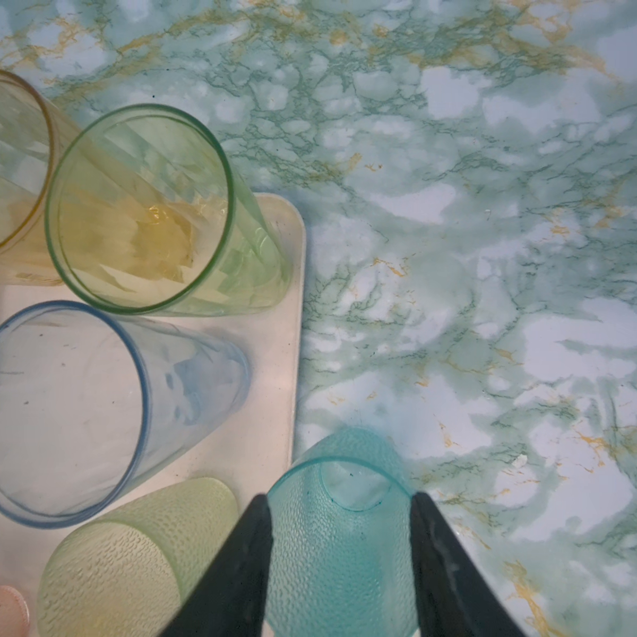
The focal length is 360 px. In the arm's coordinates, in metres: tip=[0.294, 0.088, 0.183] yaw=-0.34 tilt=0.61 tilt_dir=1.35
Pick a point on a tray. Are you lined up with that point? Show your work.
Tray: pixel (0, 551)
Where the gripper would land if lowered vertically: (351, 419)
Error right in the picture ≈ -0.284 m
Error up in the picture ≈ -0.103 m
Picture right, in the arm's axes = (cos(yaw), sin(yaw)) = (cos(-0.34), sin(-0.34)) = (0.943, -0.333)
Picture up, in the arm's axes = (-sin(yaw), cos(yaw)) = (0.333, 0.943)
Move = error right · picture right + error up · picture up = -0.284 · (0.943, -0.333) + (-0.103) · (0.333, 0.943) = (-0.302, -0.003) m
Target = tip + move = (0.294, 0.088) + (-0.302, -0.003) = (-0.008, 0.085) m
Distance to move = √((-0.302)² + (-0.003)²) = 0.302 m
Lined up (within 0.02 m)? 0.302 ≥ 0.02, so no
